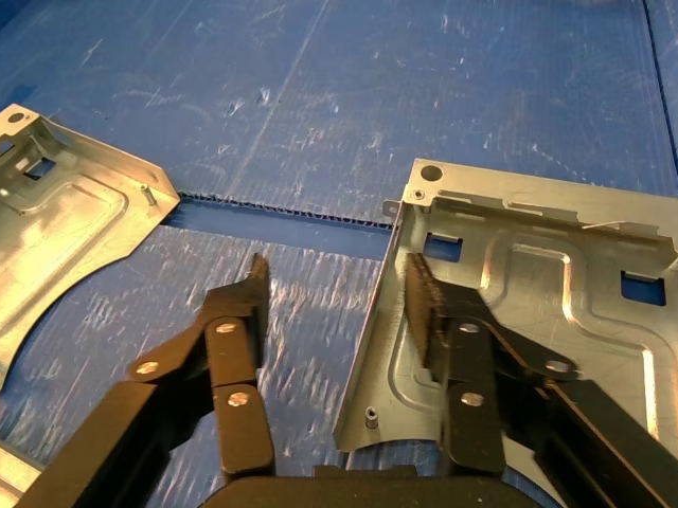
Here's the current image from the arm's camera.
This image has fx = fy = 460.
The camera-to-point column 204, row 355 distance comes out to 11.1 cm.
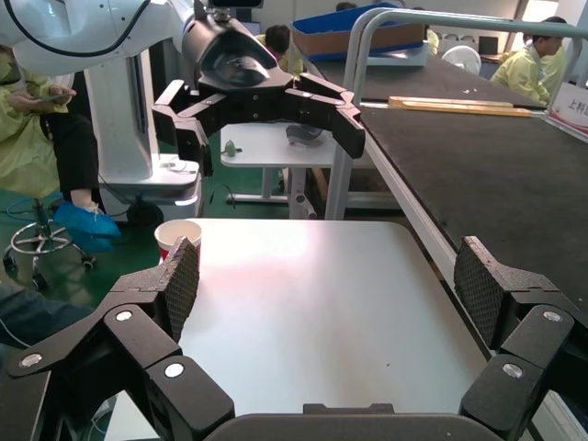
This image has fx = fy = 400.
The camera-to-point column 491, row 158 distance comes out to 86.3 cm.
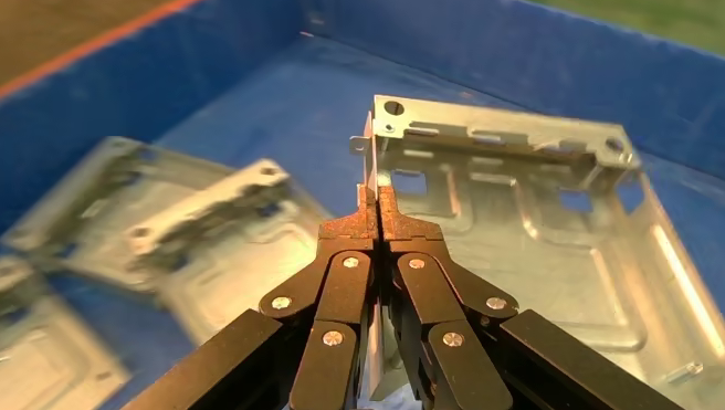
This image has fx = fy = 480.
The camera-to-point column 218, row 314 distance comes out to 29.0 cm.
